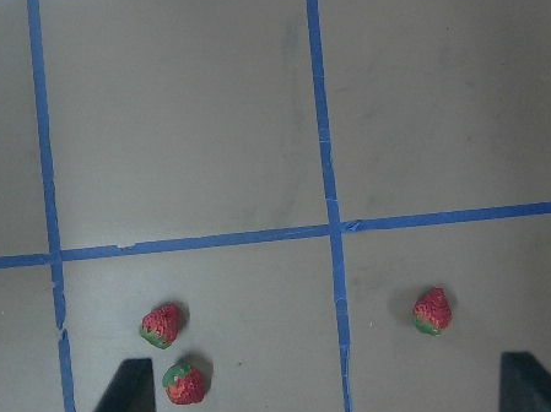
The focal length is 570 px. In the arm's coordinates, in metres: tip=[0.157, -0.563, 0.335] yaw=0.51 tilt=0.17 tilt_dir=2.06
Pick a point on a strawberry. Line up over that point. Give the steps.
Strawberry: at (432, 313)
Where the gripper would land: (298, 255)
Offset right in the picture ~ 0.109 m
Offset up in the picture ~ -0.047 m
Picture right, in the arm's axes = (cos(yaw), sin(yaw)) = (cos(0.51), sin(0.51)) = (0.873, 0.488)
Picture up, in the arm's axes = (-sin(yaw), cos(yaw)) = (-0.488, 0.873)
Move = offset right * picture right + offset up * picture up = 0.109 * (0.873, 0.488) + (-0.047) * (-0.488, 0.873) = (0.118, 0.012) m
Target = tip + move = (0.157, -0.563) + (0.118, 0.012) = (0.275, -0.551) m
Length of the move = sqrt(0.118**2 + 0.012**2) = 0.119 m
Lined up before the move (within 0.02 m)? 0.119 >= 0.02, so no
